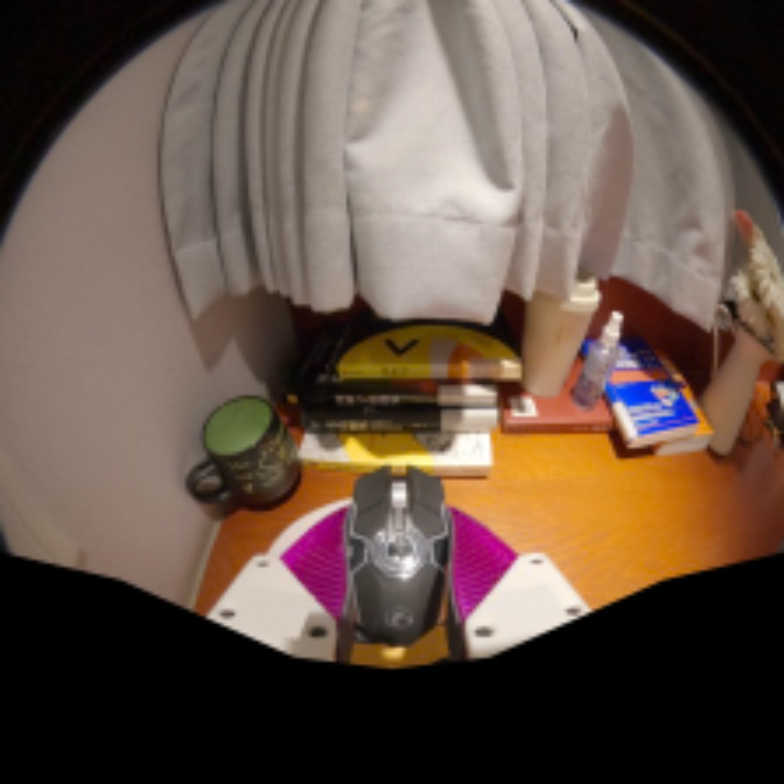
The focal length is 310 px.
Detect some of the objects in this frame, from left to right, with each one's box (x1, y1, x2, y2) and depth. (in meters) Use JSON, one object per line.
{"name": "dark green mug", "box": [186, 396, 301, 511], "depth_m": 0.254}
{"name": "black book", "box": [301, 406, 500, 434], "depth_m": 0.346}
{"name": "red book", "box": [500, 357, 616, 434], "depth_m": 0.359}
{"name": "beige tumbler", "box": [522, 273, 602, 396], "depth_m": 0.305}
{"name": "clear spray bottle", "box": [570, 312, 623, 410], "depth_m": 0.299}

